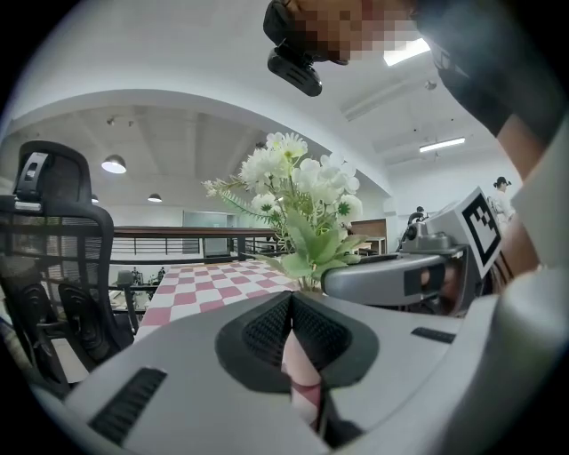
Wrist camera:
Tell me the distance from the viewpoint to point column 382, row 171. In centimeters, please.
approximately 365.9 centimeters
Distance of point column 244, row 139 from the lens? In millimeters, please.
approximately 3201 millimeters
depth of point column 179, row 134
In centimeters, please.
approximately 255.2 centimeters
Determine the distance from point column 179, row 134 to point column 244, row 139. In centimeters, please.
approximately 180.1 centimeters
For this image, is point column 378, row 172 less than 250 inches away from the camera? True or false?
true
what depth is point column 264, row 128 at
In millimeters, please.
approximately 1483 millimeters
